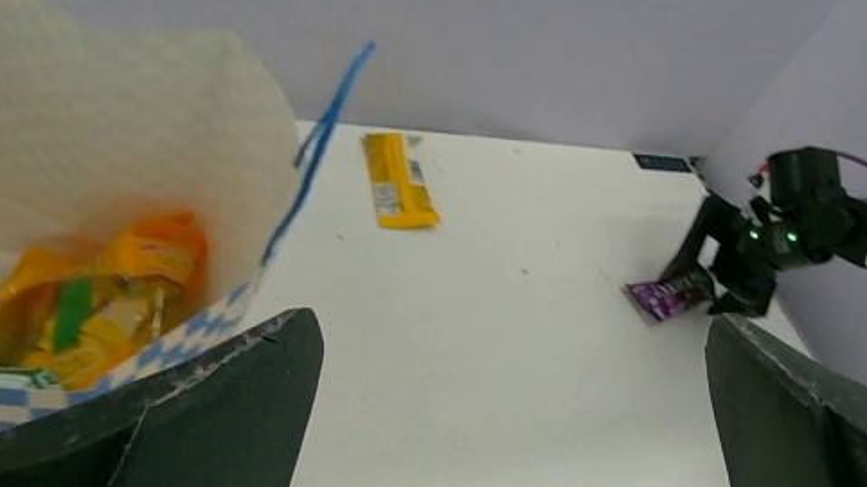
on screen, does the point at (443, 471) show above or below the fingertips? The point at (443, 471) appears below the fingertips in the image.
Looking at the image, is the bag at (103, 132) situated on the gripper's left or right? From the hand's current position, the bag at (103, 132) is to the left.
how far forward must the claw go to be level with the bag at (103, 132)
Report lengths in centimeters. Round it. The along-axis distance from the fingertips to the bag at (103, 132) works out to 25 cm.
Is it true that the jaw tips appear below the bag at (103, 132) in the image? Yes.
